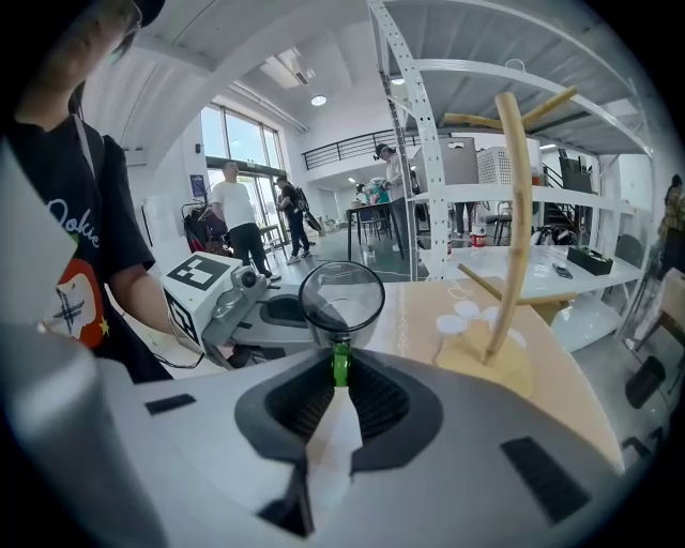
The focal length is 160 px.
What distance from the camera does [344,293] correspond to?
12.3 cm

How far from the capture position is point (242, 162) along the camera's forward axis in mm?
3409

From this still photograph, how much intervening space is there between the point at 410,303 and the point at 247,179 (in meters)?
5.172

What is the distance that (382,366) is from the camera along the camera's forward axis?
78 millimetres

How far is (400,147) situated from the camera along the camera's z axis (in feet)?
2.588

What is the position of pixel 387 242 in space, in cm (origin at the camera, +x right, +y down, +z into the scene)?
(90.5, -56.2, 303.3)

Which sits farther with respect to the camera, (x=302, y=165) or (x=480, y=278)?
(x=302, y=165)

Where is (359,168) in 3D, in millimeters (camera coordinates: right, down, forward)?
(618, -3565, 5027)

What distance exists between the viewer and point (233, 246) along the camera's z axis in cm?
166.5

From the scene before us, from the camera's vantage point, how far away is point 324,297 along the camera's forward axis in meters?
0.120

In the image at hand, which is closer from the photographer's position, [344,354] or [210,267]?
[344,354]

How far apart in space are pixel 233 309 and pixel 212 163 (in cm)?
438.2

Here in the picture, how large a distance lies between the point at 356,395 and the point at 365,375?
0.070 feet

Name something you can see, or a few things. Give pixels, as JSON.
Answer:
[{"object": "clear glass cup", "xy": [340, 305]}]

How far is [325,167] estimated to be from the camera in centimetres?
531.1

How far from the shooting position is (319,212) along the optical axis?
18.289ft

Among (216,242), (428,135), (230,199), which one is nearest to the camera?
(428,135)

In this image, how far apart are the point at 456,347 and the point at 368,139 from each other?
6474 millimetres
